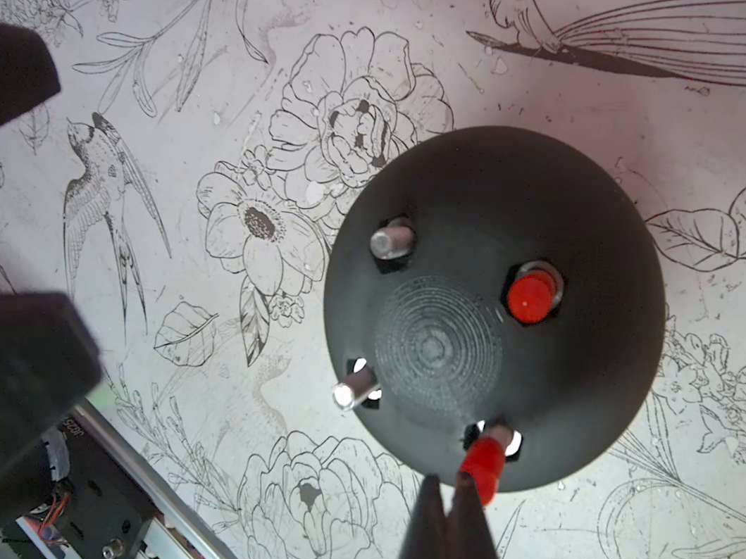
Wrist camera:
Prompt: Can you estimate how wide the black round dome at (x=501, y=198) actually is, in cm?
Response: About 10.1 centimeters, judging by the image.

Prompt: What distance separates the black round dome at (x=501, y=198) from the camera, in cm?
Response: About 12.8 centimeters from the camera.

